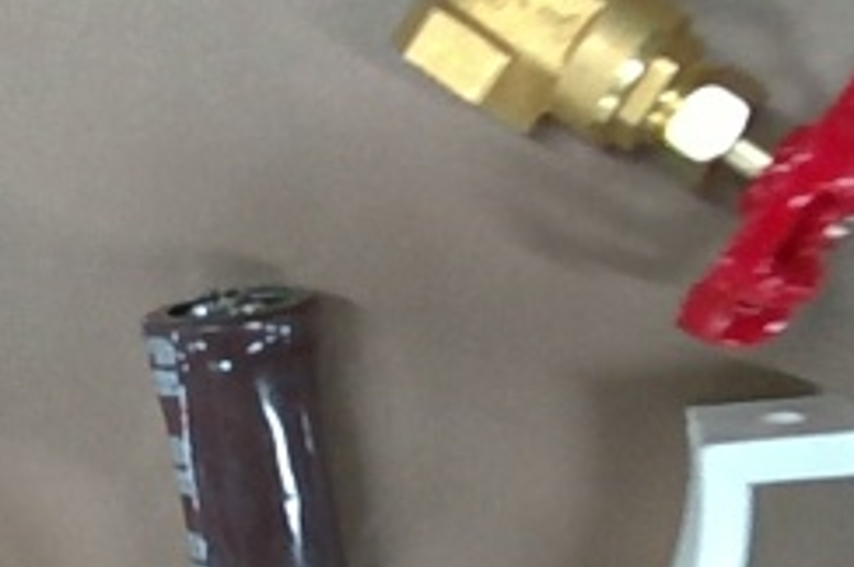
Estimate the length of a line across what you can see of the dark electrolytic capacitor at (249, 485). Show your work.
Real span ~ 2.6 cm
Edges: (179, 495), (335, 473)
Apparent span = sqrt((335 - 179)**2 + (495 - 473)**2) = 158 px
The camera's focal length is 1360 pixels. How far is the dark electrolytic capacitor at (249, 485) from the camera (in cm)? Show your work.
Distance from the camera = focal length * real span / apparent span = 1360 * 2.6 / 158 = 22.4 cm
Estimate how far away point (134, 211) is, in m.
0.23
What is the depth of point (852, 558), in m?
0.24
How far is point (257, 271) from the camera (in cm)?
23.6
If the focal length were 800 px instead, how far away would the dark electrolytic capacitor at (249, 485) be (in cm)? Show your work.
Distance from the camera = focal length * real span / apparent span = 800 * 2.6 / 158 = 13.2 cm
